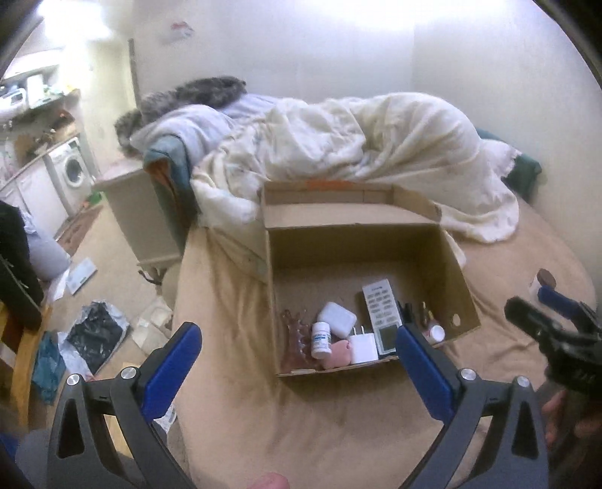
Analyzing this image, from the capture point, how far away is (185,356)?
0.291 feet

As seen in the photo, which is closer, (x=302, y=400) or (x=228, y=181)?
(x=302, y=400)

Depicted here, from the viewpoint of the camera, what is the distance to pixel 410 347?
8.9 cm

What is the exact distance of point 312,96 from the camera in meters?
1.390

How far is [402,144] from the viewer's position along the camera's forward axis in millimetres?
489

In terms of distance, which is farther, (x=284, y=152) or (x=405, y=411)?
(x=284, y=152)

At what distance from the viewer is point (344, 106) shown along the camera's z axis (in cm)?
60.6

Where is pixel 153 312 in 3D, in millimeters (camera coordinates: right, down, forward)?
(-629, 247, 845)

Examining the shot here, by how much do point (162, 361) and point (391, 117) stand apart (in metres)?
0.658

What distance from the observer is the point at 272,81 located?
4.173 feet

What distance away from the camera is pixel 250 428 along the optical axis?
0.229 m

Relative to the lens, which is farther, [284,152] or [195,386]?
[284,152]

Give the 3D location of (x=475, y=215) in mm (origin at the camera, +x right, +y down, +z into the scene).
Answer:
(505, -116, 516)

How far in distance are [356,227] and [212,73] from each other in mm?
1600

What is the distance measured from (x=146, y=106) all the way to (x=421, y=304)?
1118 mm

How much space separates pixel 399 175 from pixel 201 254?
0.497 metres

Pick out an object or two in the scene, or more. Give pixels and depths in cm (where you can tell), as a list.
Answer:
- white remote (382,312): 32.2 cm
- washing machine (73,173)
- pale bedside cabinet (139,222): 75.6 cm
- white charger (363,348): 29.0 cm
- white pill bottle (321,340): 28.4 cm
- white case (337,319): 32.2 cm

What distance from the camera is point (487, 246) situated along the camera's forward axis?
464mm
